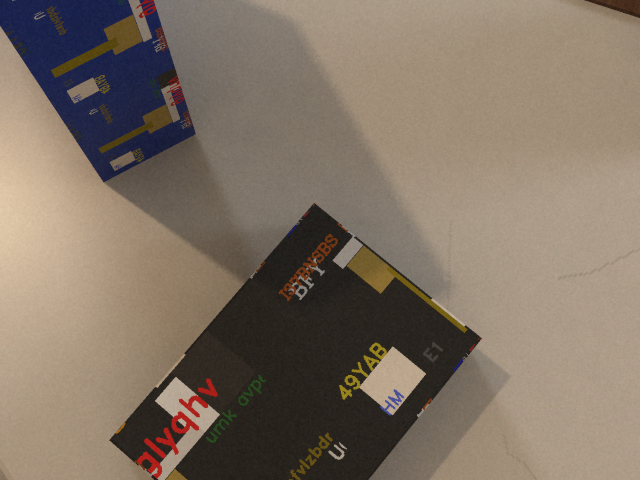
Compute the depth of pixel (370, 382) in camera coordinates. I need it in centimetres. Reply in plain English.
The photo places pixel (370, 382) at a depth of 31cm.
How far does the box at (301, 369) lie from the point of view of this shot, in centimetres? Reply in plain English.
In this image, the depth of the box at (301, 369) is roughly 31cm.
Looking at this photo, what's the depth of pixel (320, 247), in centimetres? Reply in plain English.
From the look of it, pixel (320, 247) is 32cm from the camera.
How far back from the lens is pixel (530, 222), in centimetres? Reply in plain English.
From the viewpoint of this photo, pixel (530, 222) is 35cm away.
